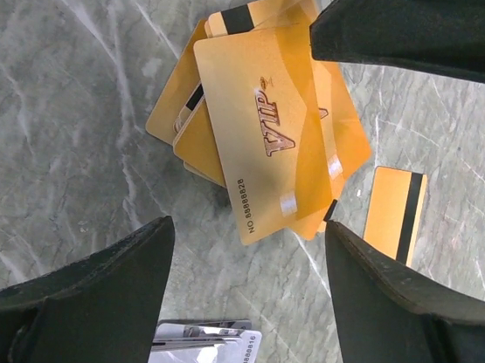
jaws left of the gold credit card @ (399, 187)? Yes or no?
Yes
Camera-relative depth: does the gold credit card @ (399, 187) move closer or farther to get to the top gold VIP card @ (252, 63)?
Closer
Direction check: does moving the gold credit card @ (399, 187) to the top gold VIP card @ (252, 63) mean going left or right in the image?
Left
Moving the gold credit card @ (399, 187) toward the top gold VIP card @ (252, 63): up or down, as seen in the picture?
Up
